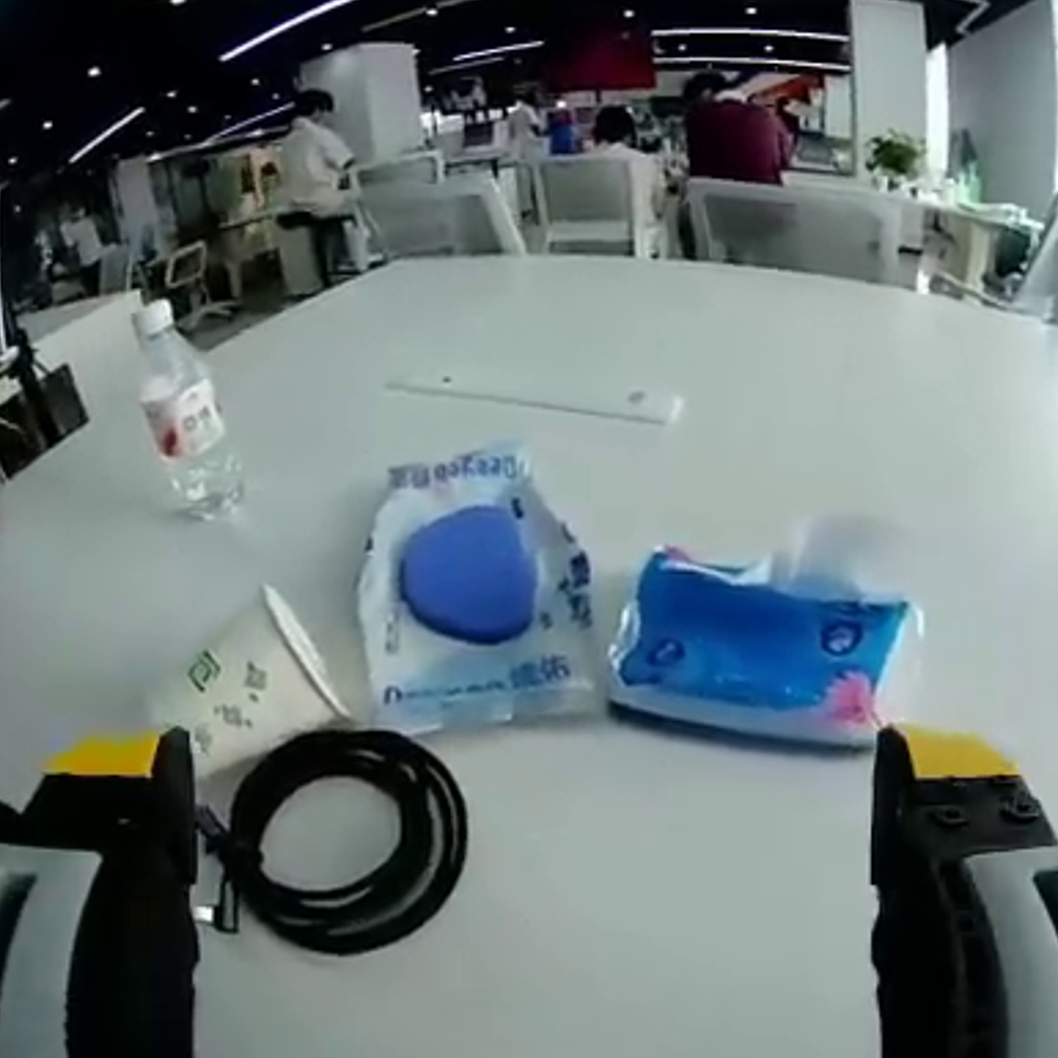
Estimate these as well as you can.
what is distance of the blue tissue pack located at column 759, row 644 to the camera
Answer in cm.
25.4 centimeters

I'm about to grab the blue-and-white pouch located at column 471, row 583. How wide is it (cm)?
13.6 centimeters

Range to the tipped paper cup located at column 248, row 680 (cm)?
22.7 centimeters

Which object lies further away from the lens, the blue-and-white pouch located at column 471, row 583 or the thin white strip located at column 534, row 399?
The thin white strip

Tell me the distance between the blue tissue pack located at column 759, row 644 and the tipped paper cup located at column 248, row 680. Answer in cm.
23.6 centimeters

